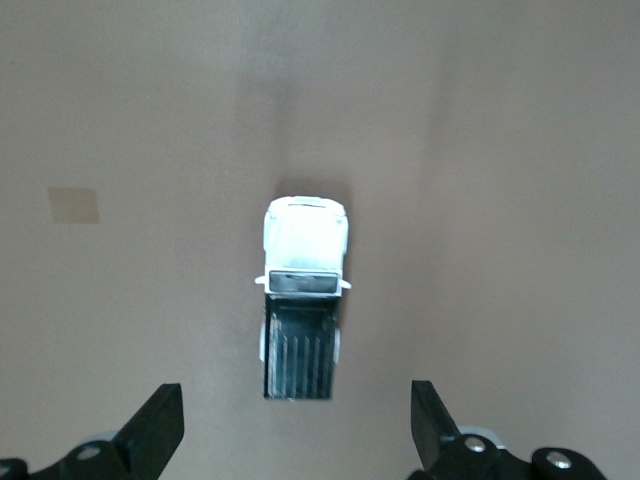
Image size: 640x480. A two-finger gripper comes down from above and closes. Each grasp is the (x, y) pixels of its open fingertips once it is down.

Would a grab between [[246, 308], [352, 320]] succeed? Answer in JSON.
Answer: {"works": true}

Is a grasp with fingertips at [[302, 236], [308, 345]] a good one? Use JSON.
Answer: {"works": false, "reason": "too_narrow"}

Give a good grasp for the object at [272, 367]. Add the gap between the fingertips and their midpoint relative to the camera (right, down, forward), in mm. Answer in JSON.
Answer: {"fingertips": [[246, 298], [364, 287]], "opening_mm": 78, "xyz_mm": [-11, 33, 257]}

